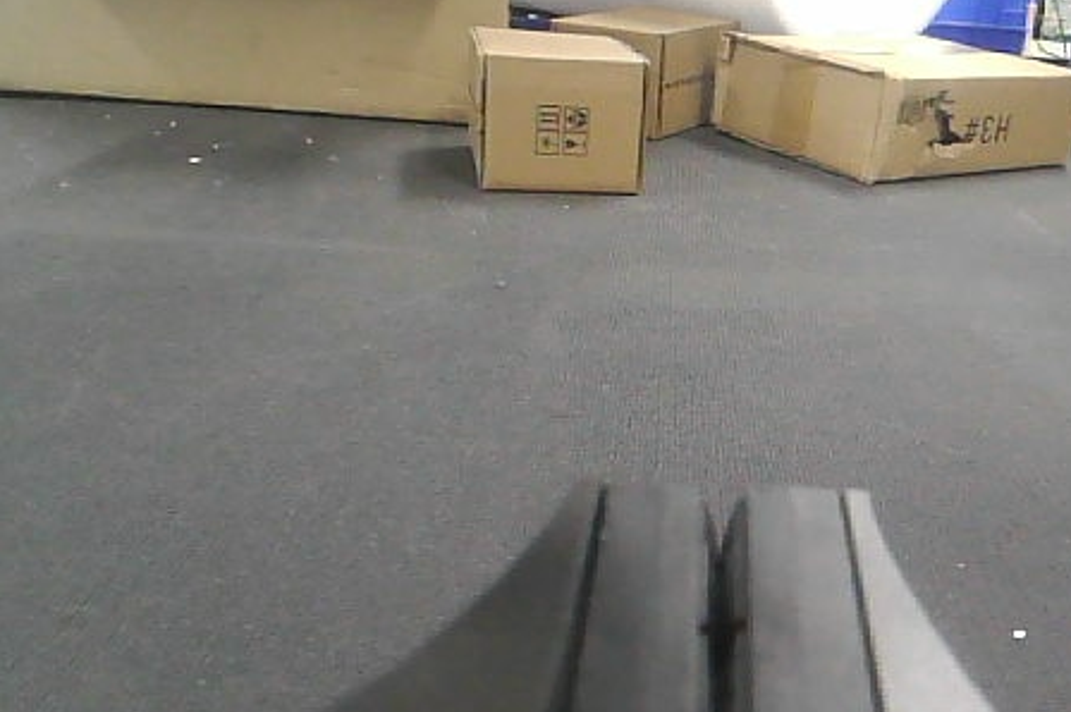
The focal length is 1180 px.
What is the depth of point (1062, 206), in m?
0.905
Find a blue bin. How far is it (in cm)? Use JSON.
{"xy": [986, 10], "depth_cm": 157.3}
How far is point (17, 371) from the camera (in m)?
0.491
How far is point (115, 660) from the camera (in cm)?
32.5
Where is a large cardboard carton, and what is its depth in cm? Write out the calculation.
Position in the image: (560, 99)
Endpoints: (472, 108), (644, 113)
Size in pixels = √((644 - 472)² + (113 - 108)²) = 172 px
Physical size ≈ 11.6 cm
Depth = focal length · physical size / size in pixels = 1180 · 11.6 / 172 = 79.6 cm
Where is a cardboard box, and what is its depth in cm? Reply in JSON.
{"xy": [873, 111], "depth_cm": 91.5}
